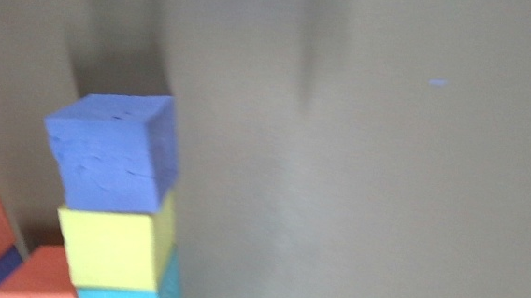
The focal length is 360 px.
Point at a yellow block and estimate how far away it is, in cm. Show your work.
Location: (118, 249)
Endpoints: (67, 254), (173, 238)
Span in the image = √((173 − 67)² + (254 − 238)²) = 107 px
True span ≈ 7.8 cm
Distance = focal length × true span ÷ span in the image = 360 × 7.8 ÷ 107 = 26.2 cm
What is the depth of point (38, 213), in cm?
29.9
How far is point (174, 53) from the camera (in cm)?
24.6
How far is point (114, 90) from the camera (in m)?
0.26
